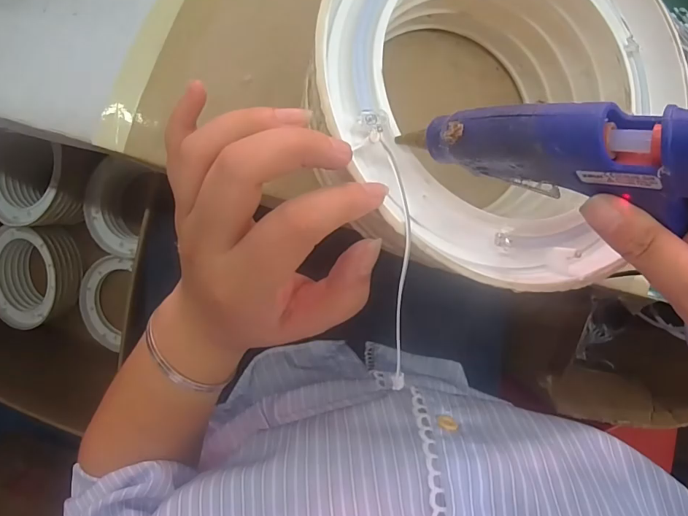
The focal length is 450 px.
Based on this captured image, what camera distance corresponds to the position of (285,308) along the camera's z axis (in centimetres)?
18.8

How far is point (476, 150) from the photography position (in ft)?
0.496

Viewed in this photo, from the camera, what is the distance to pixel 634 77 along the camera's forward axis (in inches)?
8.43

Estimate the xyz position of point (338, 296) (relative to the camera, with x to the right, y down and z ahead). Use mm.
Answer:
(-2, 15, 175)

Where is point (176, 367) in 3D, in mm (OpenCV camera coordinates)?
(-89, 56, 219)

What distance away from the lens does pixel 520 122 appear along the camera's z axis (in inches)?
5.21

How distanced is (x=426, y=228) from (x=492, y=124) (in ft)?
0.253

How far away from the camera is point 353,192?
6.24 inches

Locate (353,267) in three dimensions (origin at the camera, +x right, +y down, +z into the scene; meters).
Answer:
(0.004, 0.004, 0.170)

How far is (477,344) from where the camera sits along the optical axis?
0.572 m

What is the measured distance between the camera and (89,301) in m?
0.932

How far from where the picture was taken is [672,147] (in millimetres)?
96

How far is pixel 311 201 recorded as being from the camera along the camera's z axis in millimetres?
149
